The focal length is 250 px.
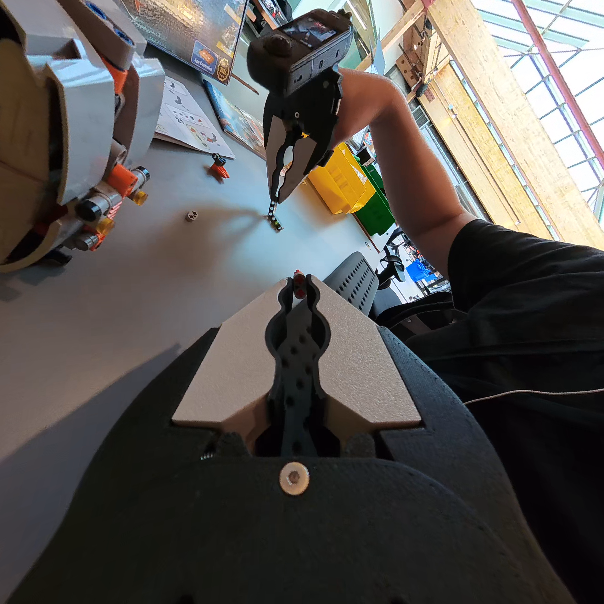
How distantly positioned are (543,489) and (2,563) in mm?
318

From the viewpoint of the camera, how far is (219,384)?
0.242ft

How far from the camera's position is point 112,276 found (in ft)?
0.542

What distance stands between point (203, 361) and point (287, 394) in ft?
0.438

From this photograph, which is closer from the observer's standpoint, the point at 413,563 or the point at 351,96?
the point at 413,563

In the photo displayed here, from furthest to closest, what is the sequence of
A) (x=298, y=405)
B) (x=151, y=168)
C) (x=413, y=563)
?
(x=151, y=168) → (x=298, y=405) → (x=413, y=563)

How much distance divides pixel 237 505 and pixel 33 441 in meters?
0.121

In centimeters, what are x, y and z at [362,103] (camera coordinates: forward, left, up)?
(30.9, -7.4, 24.2)

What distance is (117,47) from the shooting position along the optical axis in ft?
0.268

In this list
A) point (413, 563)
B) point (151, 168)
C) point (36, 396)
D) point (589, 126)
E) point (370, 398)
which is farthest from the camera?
point (589, 126)

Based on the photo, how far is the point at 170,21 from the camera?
31.8cm

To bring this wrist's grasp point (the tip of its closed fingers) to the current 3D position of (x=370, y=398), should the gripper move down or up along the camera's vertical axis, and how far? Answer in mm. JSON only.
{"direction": "down", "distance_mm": 41}

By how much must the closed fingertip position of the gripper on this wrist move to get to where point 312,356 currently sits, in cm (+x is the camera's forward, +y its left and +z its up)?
(10.0, -1.1, -6.9)

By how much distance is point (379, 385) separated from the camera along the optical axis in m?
0.073

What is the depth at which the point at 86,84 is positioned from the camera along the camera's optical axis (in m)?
0.073

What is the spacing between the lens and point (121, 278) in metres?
0.169

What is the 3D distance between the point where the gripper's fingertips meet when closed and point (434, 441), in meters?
0.109

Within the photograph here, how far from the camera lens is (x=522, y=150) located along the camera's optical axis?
15.331 feet

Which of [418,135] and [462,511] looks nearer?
[462,511]

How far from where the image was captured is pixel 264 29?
6.628 ft

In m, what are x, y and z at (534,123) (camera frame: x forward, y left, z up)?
(4.506, -4.136, 3.174)

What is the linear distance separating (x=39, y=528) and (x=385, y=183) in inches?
18.80

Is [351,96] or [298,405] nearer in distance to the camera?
[298,405]

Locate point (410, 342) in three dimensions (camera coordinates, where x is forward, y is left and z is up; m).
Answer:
(0.372, -0.159, -0.059)

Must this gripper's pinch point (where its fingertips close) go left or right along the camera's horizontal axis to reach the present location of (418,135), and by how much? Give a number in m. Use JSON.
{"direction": "right", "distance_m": 0.162}

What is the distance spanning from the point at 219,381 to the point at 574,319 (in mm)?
351

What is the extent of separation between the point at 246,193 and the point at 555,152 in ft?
21.942
